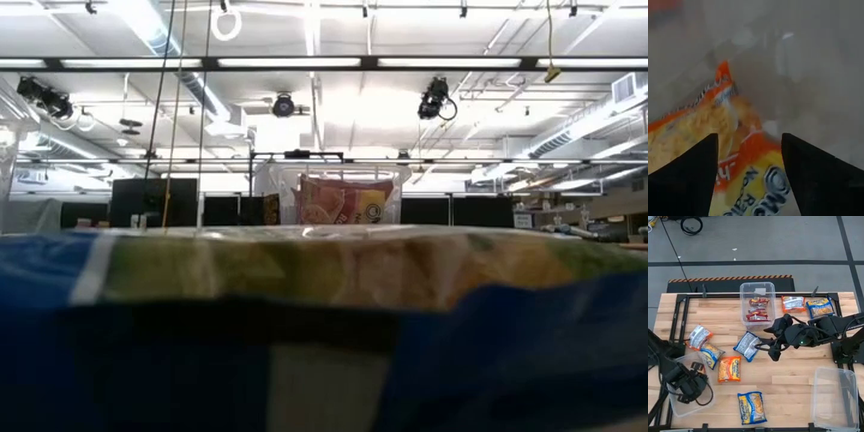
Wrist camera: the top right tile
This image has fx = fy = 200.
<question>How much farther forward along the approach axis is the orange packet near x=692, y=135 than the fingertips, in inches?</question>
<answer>1.1 in</answer>
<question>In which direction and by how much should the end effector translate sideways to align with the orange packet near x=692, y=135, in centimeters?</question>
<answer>left 4.1 cm</answer>
